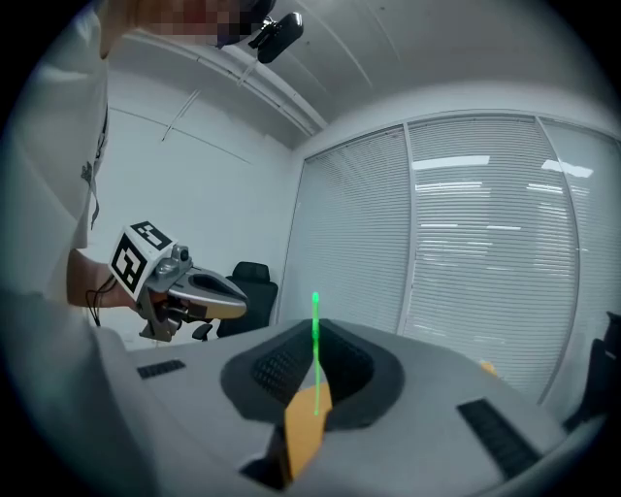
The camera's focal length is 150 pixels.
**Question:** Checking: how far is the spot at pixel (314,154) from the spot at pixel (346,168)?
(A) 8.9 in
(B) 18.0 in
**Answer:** B

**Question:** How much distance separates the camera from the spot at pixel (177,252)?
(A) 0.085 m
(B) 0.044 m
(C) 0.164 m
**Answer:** C

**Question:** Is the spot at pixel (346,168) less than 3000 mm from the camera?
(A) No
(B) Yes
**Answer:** B

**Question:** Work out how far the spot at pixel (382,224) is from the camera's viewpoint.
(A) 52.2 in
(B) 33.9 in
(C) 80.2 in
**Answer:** B

